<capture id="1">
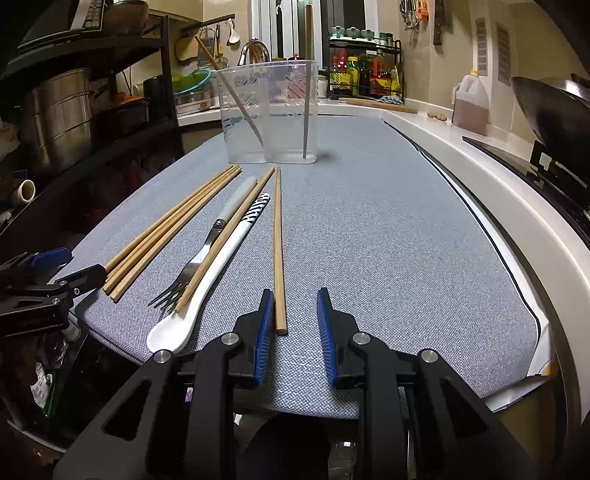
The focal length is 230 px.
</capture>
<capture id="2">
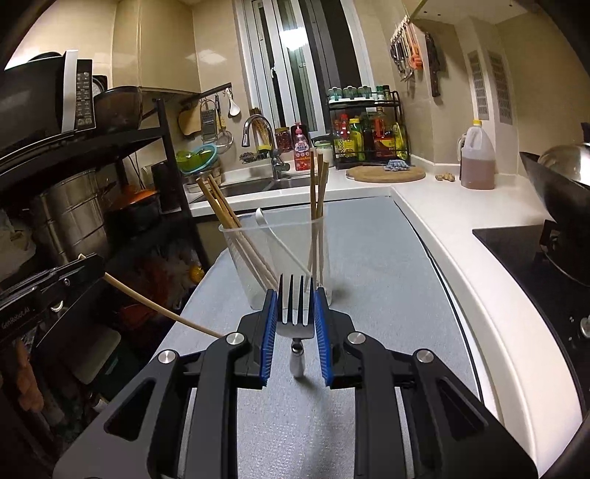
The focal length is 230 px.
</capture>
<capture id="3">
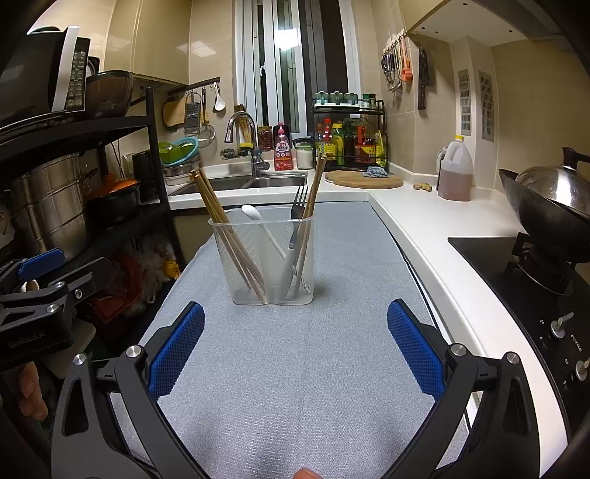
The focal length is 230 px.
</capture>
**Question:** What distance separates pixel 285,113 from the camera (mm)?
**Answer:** 1269 millimeters.

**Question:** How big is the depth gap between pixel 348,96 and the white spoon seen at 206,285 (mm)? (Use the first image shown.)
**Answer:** 831 millimeters.

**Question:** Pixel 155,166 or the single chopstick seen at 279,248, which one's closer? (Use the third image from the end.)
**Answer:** The single chopstick seen at 279,248.

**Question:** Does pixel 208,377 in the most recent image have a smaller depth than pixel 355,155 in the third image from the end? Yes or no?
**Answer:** Yes.

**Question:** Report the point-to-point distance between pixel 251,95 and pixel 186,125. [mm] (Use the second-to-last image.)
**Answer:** 481 millimeters.

